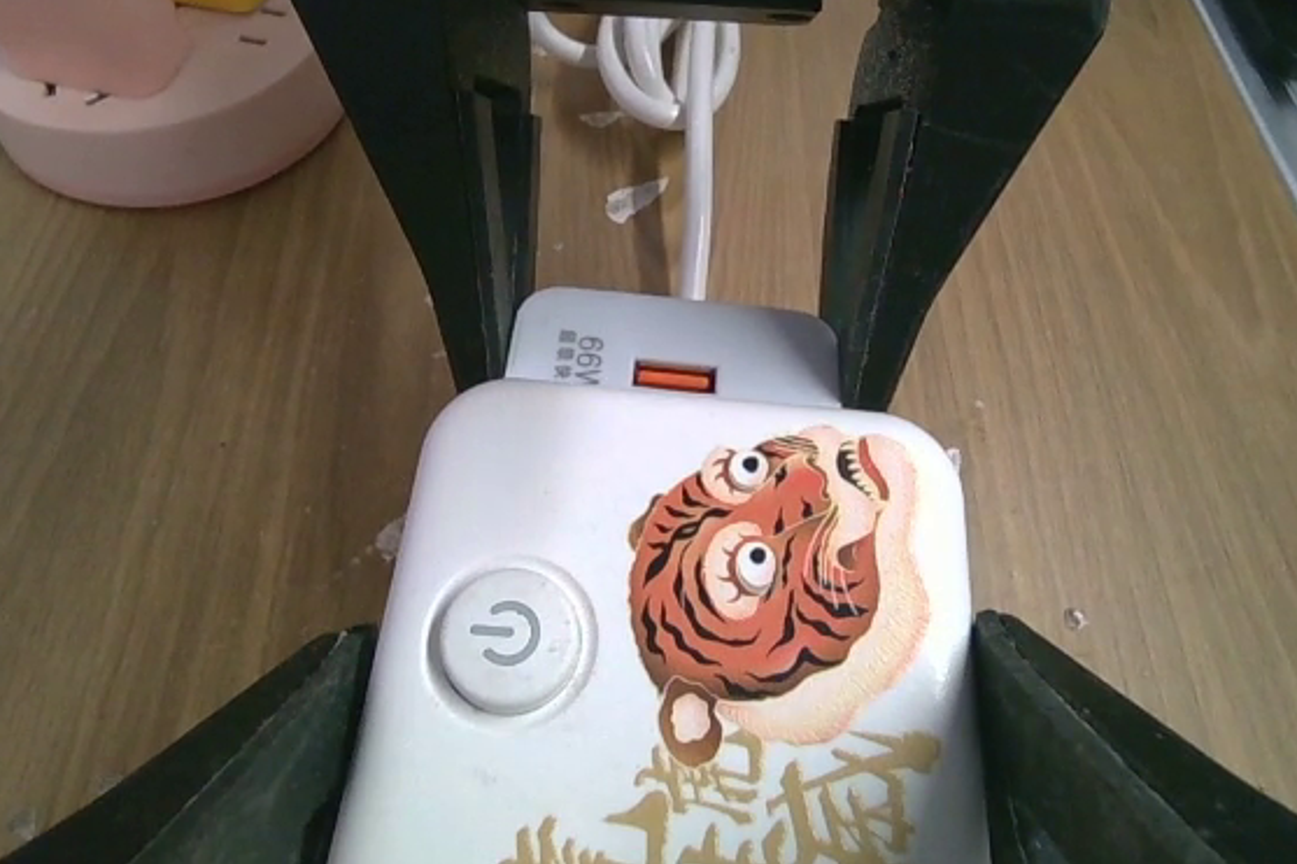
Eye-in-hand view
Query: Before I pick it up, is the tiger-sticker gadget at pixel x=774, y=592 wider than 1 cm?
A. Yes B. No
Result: A
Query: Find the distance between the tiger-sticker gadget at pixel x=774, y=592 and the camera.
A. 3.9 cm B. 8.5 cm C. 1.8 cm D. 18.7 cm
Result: B
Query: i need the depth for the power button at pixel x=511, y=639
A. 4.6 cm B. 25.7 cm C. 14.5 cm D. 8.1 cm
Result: D
